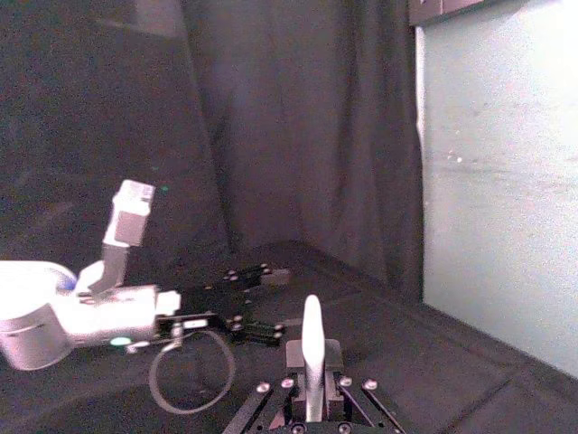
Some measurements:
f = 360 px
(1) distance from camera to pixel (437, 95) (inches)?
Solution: 31.5 inches.
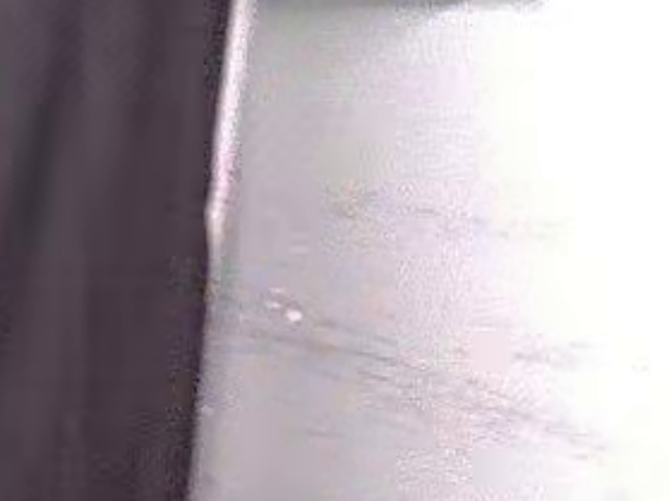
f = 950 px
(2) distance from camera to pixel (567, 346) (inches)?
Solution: 28.9 inches.
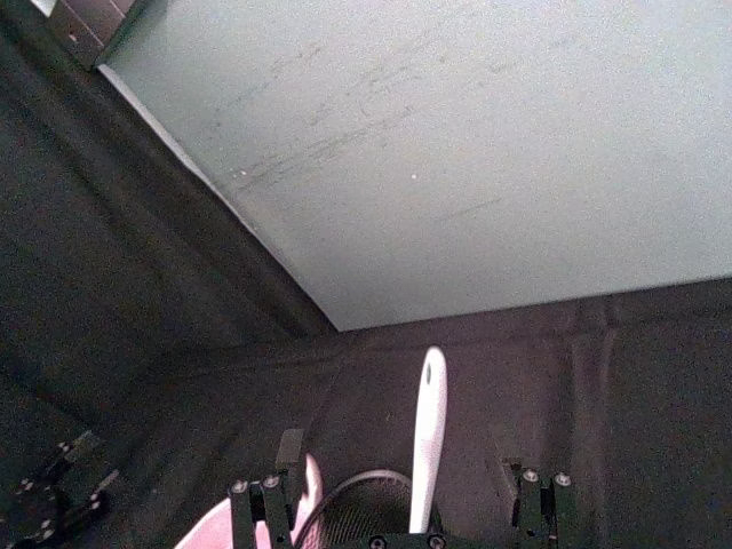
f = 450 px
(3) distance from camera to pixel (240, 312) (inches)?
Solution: 40.1 inches.
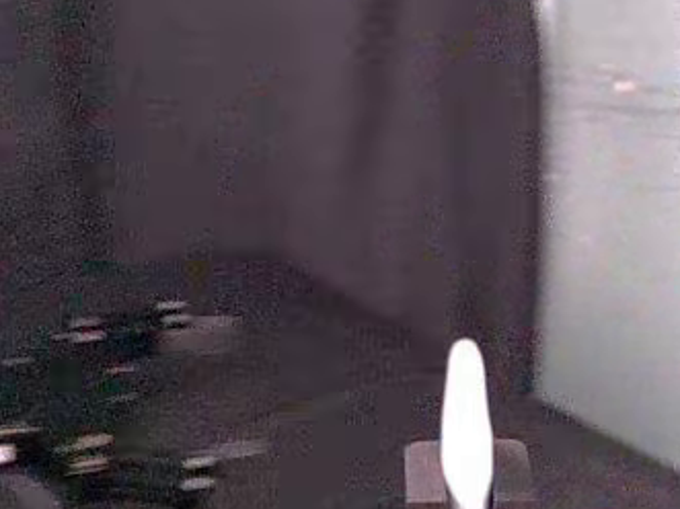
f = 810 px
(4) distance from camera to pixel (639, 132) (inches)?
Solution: 31.3 inches.
